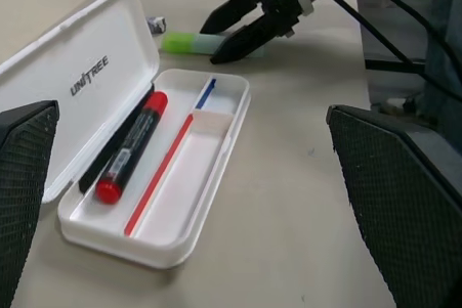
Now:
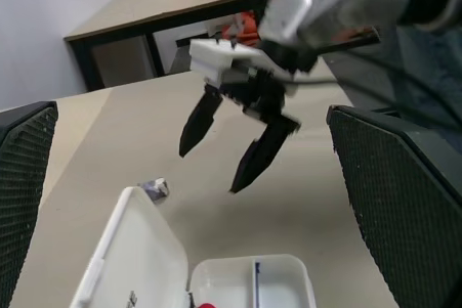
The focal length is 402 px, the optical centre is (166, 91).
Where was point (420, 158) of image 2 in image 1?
on the gripper
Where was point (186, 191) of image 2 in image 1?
[180, 31]
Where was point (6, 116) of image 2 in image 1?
on the gripper
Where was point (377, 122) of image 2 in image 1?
on the gripper
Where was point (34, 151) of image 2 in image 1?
on the gripper
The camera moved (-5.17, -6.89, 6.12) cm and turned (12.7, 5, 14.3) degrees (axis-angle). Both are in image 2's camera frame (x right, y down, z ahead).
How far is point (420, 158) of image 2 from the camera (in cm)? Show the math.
In image 1: it moves with the camera, so can't triangulate
Depth by eye ≈ 7.0 cm
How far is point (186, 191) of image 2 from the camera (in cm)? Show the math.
In image 1: (180, 31)
Lens distortion: small
Without the rotation = (180, 31) rotated by (-12.7, -5, -14.3) degrees = (141, 122)
Disparity in y = 122 − 191 = -69 px
Pixels from centre = 122 − 91 = 31 px
Depth = (focal length × move down − pixels from centre × move ahead) ÷ disparity = (402 × (-6.89) − 31 × 6.12) ÷ (-69) = (-2769.78 − 189.72) ÷ (-69) = -2959.5 ÷ (-69) = 42.9 cm
